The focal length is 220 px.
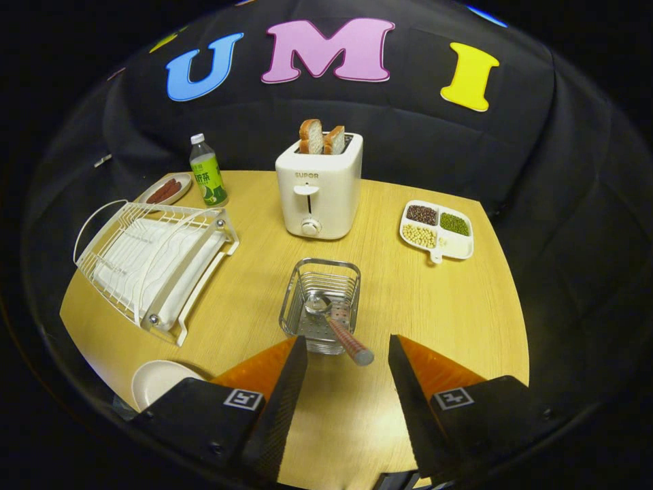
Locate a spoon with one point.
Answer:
(336,327)

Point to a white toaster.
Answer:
(319, 187)

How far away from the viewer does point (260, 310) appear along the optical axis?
289mm

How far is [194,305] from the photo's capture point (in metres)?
0.295

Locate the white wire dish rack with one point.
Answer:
(152, 262)

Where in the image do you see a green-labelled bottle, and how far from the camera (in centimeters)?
(207, 171), 39.2 centimeters

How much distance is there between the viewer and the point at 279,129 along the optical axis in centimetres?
54.3

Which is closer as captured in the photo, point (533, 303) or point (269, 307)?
point (269, 307)

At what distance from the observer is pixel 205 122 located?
0.524 m

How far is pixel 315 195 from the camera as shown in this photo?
1.022 ft

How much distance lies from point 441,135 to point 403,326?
56.7 cm

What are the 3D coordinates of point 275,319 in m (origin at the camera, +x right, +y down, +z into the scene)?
(-0.070, 0.113, 0.278)

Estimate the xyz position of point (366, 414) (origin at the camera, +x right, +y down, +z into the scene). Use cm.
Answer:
(3.7, 21.9, 17.6)

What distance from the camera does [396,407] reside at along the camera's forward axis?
180 mm

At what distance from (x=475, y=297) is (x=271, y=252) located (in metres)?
0.346

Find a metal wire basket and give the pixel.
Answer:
[321, 305]

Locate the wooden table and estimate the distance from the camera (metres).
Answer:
(455, 320), 0.260 metres

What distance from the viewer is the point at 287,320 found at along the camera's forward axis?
0.218 meters

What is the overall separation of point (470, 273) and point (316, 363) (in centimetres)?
29.2

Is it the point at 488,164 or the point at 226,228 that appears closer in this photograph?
the point at 226,228

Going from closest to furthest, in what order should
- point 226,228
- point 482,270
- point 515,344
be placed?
point 515,344 < point 482,270 < point 226,228

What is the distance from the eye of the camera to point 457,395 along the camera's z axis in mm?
55

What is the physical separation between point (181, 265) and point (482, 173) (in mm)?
803
